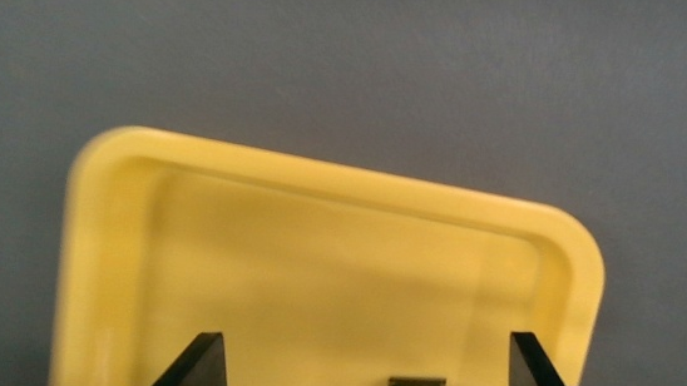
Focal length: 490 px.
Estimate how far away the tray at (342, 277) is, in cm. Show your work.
True size ≈ 26.6 cm
Edge pixels: (60, 281), (577, 381)
Apparent size = √((577 − 60)² + (381 − 281)²) = 527 px
Depth = focal length × true size / apparent size = 490 × 26.6 / 527 = 24.7 cm
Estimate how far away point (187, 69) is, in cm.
26.1
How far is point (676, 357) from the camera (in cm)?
25.8
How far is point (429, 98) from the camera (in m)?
0.25
